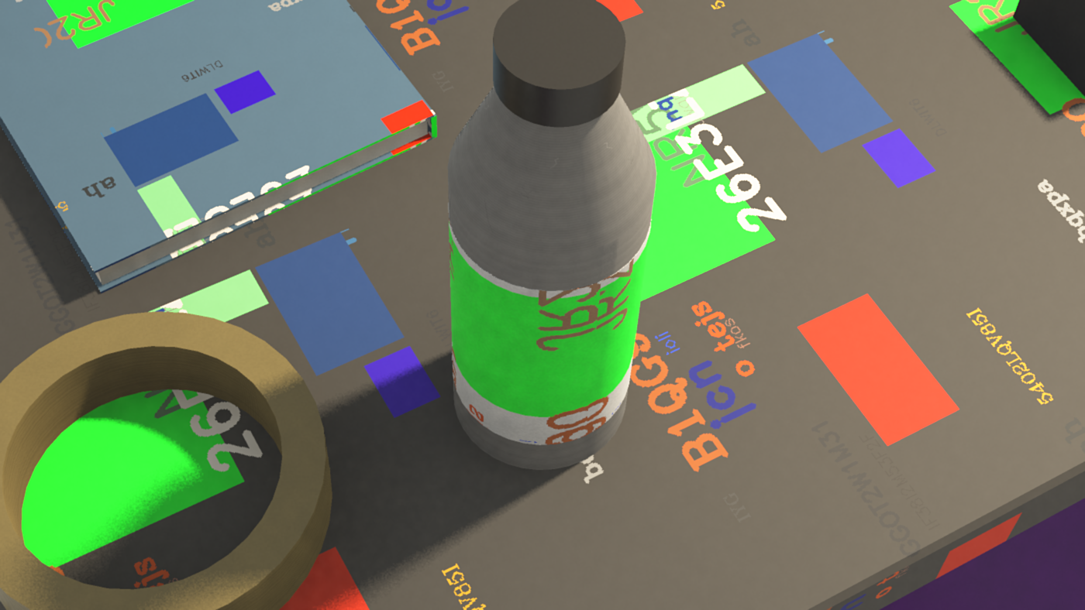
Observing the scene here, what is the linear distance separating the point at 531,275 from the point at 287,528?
0.338 feet

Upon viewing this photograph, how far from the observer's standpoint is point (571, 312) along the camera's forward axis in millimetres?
434

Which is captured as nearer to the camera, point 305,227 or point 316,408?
point 316,408

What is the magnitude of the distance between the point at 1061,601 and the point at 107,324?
1.003m

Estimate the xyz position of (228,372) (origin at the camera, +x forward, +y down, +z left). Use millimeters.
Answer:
(495, 20, 91)

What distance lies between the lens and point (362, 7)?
0.602m

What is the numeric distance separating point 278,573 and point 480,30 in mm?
223

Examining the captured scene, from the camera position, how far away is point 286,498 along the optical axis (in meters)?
0.467

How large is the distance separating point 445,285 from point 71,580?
0.149 meters

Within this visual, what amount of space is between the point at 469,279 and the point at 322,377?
9.7cm

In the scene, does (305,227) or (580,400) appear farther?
(305,227)

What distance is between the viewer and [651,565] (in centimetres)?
48.5

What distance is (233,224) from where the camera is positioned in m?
0.547

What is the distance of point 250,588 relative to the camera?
45.2cm

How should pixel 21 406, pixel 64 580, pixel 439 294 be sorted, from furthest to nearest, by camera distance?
pixel 439 294 > pixel 21 406 > pixel 64 580

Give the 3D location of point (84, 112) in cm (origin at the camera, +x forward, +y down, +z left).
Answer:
(55.7, -6.2, 14.8)

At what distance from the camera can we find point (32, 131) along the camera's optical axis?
0.552 m

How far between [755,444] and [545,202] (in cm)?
13.8

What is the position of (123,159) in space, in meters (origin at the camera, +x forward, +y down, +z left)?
(0.546, -0.046, 0.133)

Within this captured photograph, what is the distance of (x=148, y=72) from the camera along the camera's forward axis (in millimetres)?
567

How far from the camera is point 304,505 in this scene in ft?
1.528

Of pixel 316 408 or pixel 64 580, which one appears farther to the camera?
pixel 316 408

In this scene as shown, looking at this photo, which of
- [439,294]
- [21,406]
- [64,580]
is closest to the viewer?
[64,580]
